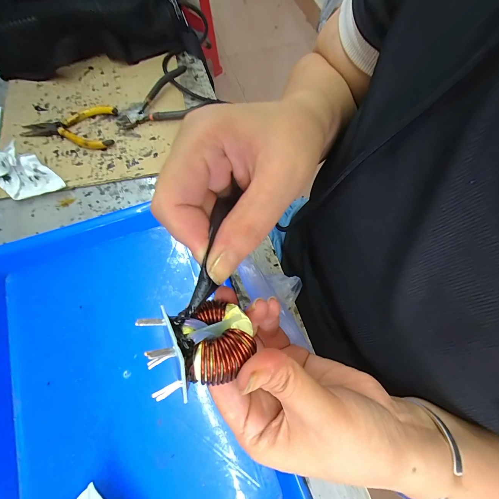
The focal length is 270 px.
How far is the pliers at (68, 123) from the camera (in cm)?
36.3
